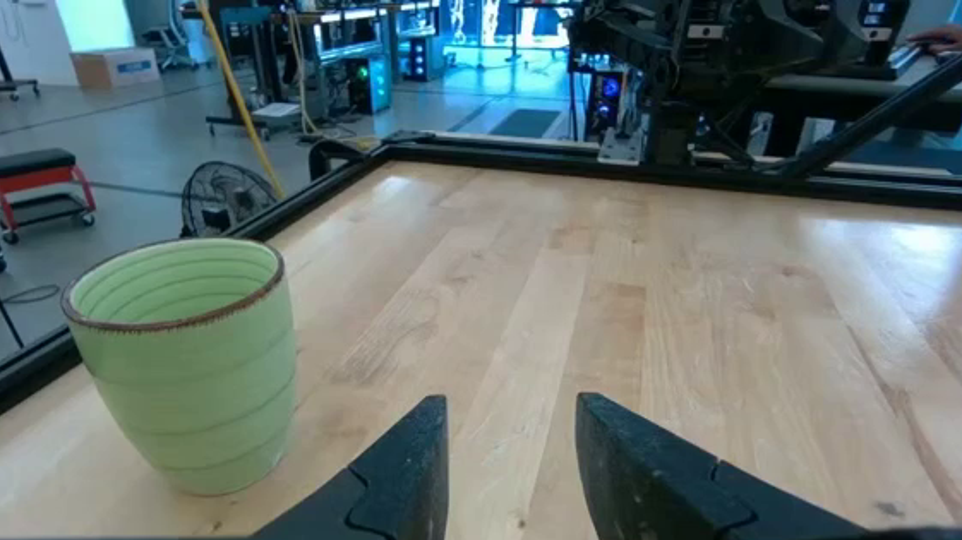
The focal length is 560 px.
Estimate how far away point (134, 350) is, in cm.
20.8
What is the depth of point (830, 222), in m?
0.575
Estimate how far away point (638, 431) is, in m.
0.086
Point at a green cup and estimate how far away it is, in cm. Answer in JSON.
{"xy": [222, 366], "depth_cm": 22.1}
